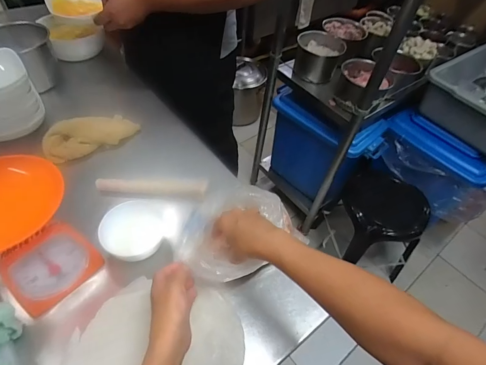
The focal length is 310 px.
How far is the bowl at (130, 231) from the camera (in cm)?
52.2
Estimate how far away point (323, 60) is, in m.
1.082
